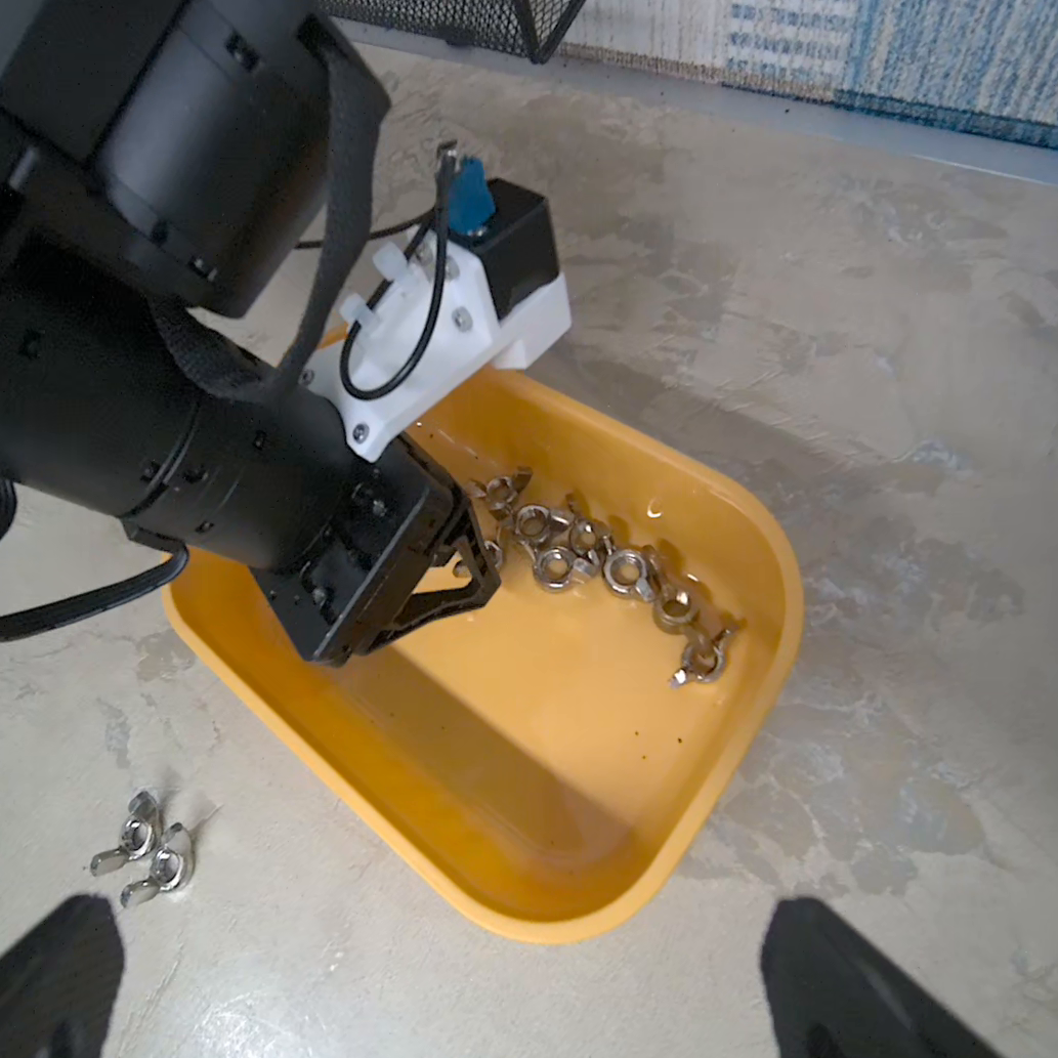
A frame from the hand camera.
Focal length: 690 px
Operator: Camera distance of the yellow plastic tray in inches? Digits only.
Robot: 11.6
